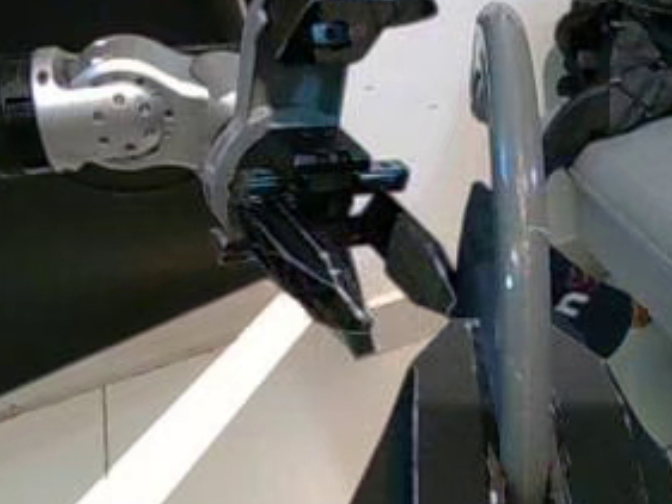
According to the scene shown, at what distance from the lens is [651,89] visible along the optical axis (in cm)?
109.5

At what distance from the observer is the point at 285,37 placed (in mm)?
371

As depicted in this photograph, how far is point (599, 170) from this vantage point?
1.11 meters

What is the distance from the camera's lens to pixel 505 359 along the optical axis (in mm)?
80

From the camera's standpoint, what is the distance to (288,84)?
0.40 m

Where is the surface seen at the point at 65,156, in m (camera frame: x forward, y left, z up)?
(0.431, 0.117, 0.042)

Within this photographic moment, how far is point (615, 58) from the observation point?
3.651 feet

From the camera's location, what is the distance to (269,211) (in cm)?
39.4

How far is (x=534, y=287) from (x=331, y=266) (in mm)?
288

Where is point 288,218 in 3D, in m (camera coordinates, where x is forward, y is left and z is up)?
(0.390, 0.018, 0.014)

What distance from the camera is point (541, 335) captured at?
3.14 inches

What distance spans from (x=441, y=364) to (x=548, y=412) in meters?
0.01

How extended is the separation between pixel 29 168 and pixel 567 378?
1.277 feet

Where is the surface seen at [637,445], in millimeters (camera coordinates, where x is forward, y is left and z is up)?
(80, -25, -16)

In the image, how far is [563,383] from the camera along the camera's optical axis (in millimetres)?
87
